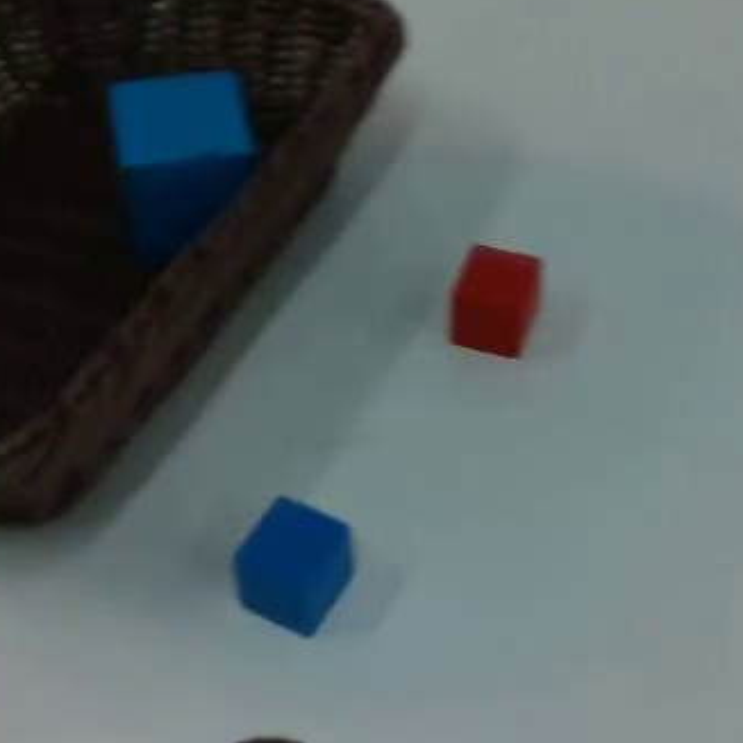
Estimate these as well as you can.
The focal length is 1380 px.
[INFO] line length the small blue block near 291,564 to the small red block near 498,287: 14.8 cm
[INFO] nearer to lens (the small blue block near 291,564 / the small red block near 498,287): The small blue block
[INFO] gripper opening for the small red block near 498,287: 3.3 cm
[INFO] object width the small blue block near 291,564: 3.6 cm
